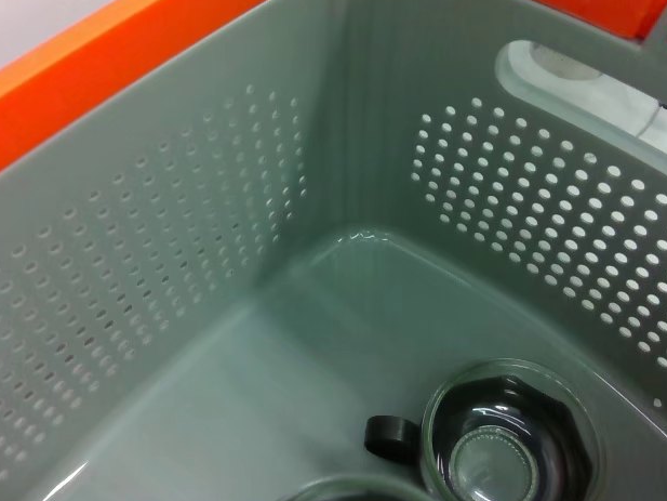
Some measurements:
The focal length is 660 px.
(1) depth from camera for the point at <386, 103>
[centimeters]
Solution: 29.5 centimeters
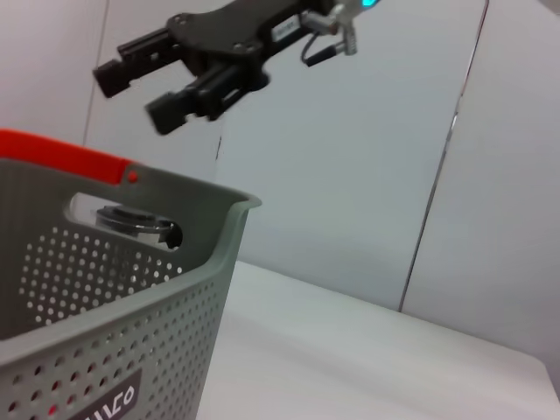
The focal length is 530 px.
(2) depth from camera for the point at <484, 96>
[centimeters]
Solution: 83.5 centimeters
